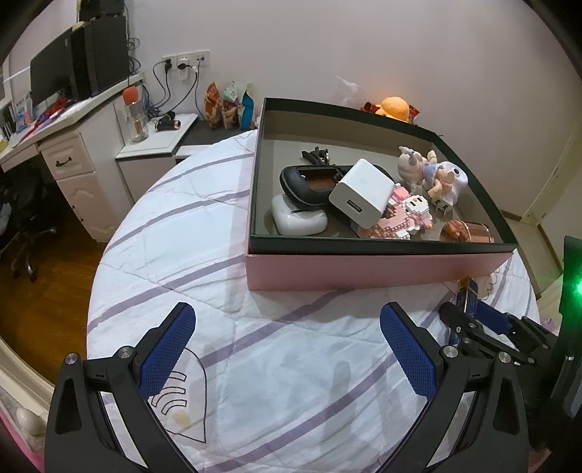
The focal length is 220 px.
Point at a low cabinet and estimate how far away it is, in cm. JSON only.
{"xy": [153, 146], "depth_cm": 75.7}
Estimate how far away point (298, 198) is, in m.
0.168
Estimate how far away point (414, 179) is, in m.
0.224
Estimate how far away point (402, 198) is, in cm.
20.1
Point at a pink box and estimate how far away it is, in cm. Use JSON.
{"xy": [364, 271], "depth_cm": 14.2}
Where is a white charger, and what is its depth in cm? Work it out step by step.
Pixel: (364, 197)
Edge pixels: (343, 176), (384, 210)
Span in pixels = sqrt((384 - 343)^2 + (210 - 176)^2) = 53 px
Physical span ≈ 3.8 cm
Distance = focal length * physical span / span in pixels = 220 * 3.8 / 53 = 15.8 cm
